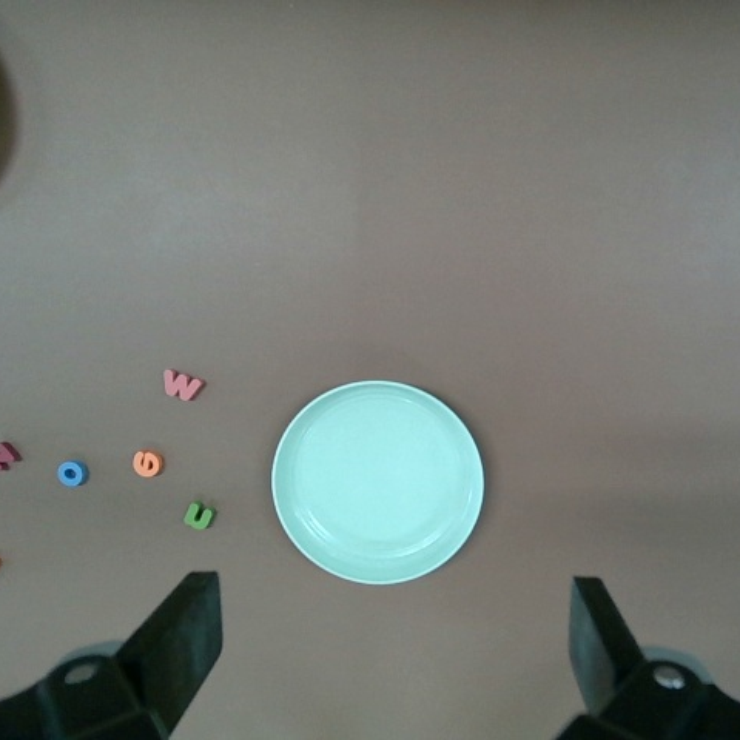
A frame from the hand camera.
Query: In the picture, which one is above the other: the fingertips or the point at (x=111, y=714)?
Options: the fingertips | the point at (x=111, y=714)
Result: the fingertips
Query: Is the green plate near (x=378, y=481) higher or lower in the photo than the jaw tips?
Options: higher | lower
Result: higher
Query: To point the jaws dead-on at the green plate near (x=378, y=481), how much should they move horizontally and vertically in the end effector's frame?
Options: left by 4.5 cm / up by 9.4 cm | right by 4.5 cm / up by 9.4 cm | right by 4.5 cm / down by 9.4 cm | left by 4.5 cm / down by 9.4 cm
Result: left by 4.5 cm / down by 9.4 cm
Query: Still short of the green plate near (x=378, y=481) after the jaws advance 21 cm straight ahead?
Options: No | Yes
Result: Yes
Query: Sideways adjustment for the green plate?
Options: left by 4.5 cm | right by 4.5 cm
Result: left by 4.5 cm
